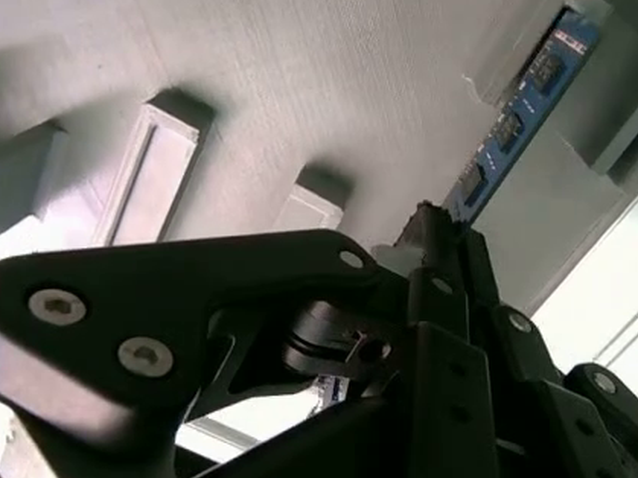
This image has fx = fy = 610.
the blue-edged stick major axis length	6 centimeters
the tray depth (from camera)	17 centimeters
the blue-edged stick z-depth	15 centimeters
